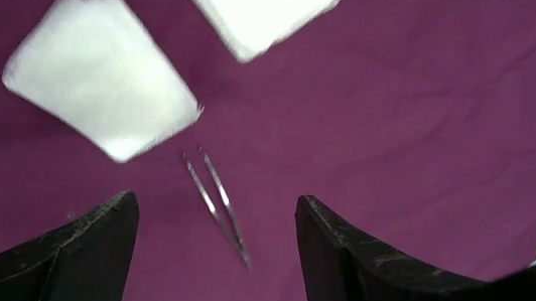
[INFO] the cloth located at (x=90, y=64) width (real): 7.3 centimeters
